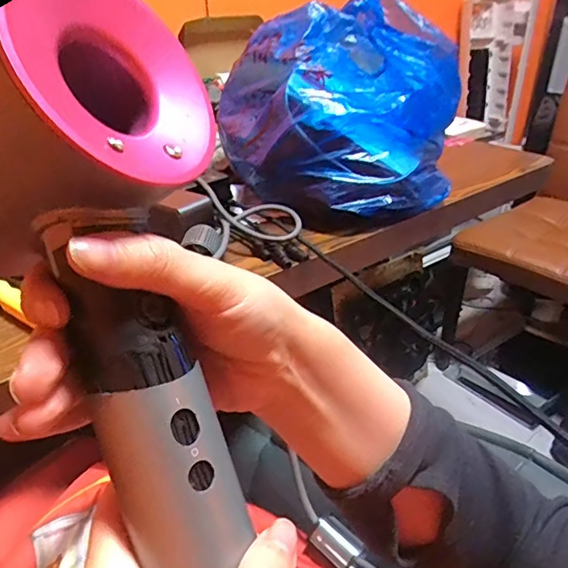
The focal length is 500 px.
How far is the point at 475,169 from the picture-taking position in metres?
0.865

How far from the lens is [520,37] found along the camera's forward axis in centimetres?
149.4

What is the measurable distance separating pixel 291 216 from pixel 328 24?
9.98 inches

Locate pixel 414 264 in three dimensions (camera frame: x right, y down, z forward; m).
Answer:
(0.344, -0.051, 1.310)

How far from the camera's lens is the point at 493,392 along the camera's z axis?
1333 millimetres

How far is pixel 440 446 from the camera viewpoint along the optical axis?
0.843 feet

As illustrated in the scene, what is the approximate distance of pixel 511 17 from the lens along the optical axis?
55.64 inches

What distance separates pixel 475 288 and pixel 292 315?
1689 millimetres

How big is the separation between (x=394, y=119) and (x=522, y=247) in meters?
0.754

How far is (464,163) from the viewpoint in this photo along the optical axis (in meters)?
0.879

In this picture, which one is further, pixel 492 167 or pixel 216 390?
pixel 492 167

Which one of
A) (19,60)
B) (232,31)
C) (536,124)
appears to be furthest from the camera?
(536,124)

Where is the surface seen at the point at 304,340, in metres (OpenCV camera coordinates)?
(0.009, 0.025, 0.217)

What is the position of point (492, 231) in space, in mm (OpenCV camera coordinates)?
(534, -134, 1270)

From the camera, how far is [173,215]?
0.507m

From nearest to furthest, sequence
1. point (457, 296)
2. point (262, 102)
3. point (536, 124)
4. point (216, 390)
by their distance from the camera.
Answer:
1. point (216, 390)
2. point (262, 102)
3. point (457, 296)
4. point (536, 124)

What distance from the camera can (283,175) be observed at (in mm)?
621

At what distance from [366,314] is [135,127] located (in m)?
1.059

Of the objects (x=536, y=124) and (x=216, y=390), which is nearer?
(x=216, y=390)

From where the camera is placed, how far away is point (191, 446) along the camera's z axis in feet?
0.526

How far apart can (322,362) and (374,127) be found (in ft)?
1.378

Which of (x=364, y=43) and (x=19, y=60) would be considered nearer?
(x=19, y=60)

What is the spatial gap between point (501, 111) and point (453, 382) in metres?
0.898
